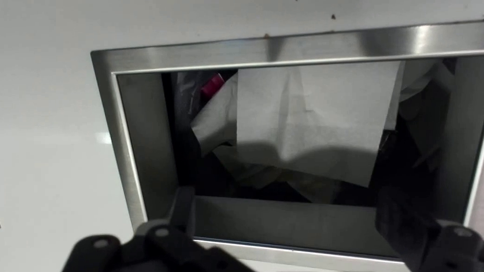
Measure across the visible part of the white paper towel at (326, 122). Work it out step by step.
Real size: about 14.7 cm
Edges: (237, 121), (385, 124)
Apparent size = sqrt((385 - 237)^2 + (124 - 121)^2) = 148 px
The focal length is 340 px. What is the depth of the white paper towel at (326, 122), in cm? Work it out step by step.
Depth = focal length * real size / apparent size = 340 * 14.7 / 148 = 33.8 cm
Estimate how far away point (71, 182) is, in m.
0.34
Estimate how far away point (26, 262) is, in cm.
42.8
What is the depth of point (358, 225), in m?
0.31
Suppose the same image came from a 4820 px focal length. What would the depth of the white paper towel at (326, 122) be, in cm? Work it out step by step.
Depth = focal length * real size / apparent size = 4820 * 14.7 / 148 = 478.7 cm
